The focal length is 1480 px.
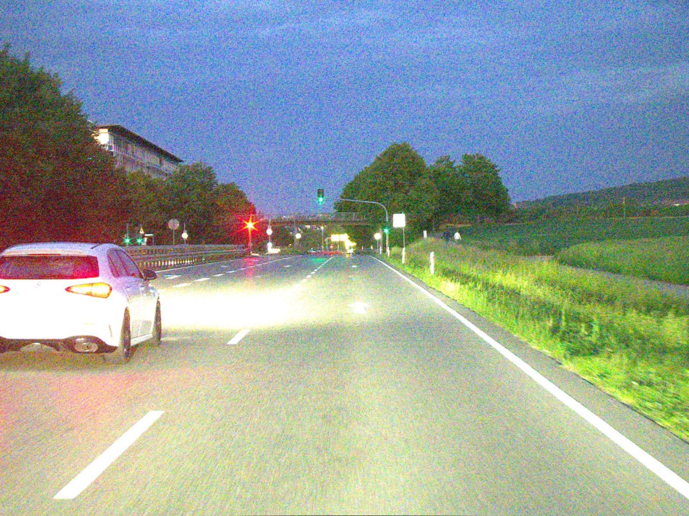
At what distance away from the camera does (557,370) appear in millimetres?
16321

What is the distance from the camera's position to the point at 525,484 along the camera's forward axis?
900 cm

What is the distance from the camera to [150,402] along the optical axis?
42.8ft

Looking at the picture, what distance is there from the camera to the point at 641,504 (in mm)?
8336

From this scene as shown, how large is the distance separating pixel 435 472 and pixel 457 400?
159 inches

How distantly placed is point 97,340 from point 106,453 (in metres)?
5.54

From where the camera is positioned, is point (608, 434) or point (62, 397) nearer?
point (608, 434)

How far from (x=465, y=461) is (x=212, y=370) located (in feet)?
21.8

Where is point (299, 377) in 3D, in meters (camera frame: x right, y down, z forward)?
(-0.47, 1.25, 15.47)

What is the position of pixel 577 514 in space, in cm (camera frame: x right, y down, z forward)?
(126, 138, 798)

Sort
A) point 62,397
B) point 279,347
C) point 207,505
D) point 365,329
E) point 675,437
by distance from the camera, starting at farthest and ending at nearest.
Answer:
point 365,329 > point 279,347 > point 62,397 > point 675,437 > point 207,505

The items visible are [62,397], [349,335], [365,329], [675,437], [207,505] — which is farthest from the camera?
[365,329]

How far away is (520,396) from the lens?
13858mm

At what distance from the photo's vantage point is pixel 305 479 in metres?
9.15

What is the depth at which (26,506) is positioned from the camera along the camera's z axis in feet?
26.8

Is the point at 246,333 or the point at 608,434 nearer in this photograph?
the point at 608,434

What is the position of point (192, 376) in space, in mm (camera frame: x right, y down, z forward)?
(-1593, 1236, 15461)

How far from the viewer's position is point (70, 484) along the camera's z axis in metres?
8.89

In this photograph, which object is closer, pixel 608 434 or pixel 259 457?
pixel 259 457

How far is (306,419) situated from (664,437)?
2916 mm

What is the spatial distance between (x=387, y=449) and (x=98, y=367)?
22.2ft

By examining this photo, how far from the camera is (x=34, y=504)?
8.19m

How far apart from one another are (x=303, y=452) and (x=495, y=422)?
7.80ft
